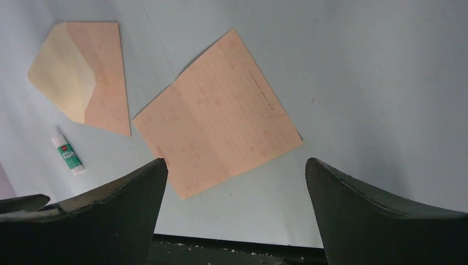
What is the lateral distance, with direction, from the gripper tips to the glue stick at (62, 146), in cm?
32.4 centimeters left.
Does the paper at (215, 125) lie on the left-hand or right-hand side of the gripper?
Left.
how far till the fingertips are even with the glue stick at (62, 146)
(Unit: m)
0.179 meters.
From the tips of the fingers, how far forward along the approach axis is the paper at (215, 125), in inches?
4.3 inches.
